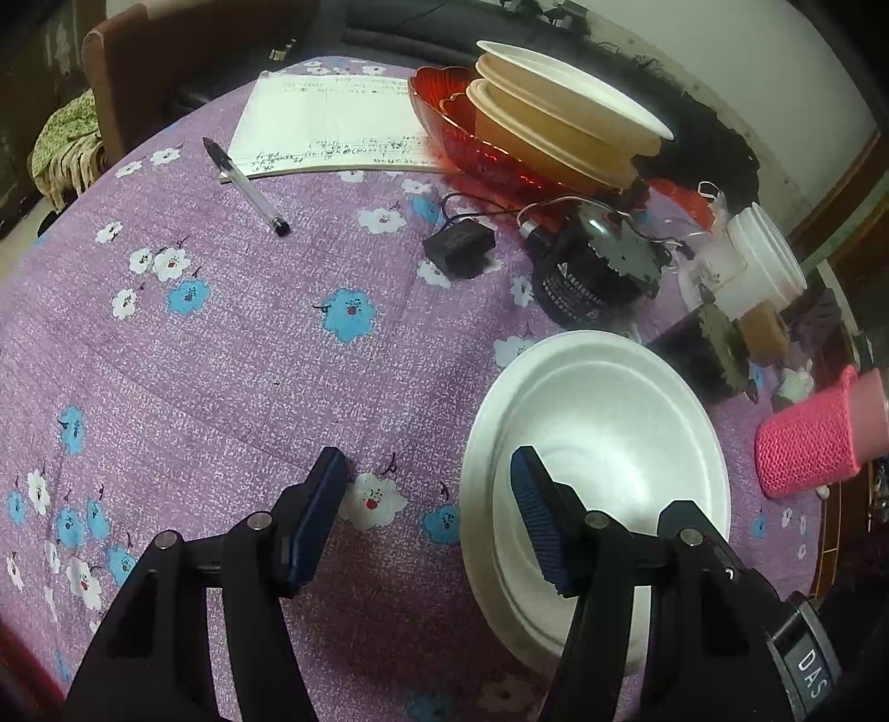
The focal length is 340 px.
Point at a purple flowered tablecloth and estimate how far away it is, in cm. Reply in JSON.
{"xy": [221, 345], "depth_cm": 13.3}
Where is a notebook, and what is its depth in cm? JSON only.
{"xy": [328, 122], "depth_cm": 21.2}
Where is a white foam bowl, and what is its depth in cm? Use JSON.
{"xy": [605, 444], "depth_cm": 14.2}
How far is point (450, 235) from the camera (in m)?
0.173
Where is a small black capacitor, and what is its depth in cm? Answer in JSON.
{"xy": [458, 250], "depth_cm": 16.9}
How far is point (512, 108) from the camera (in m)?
0.162
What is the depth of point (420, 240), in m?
0.181
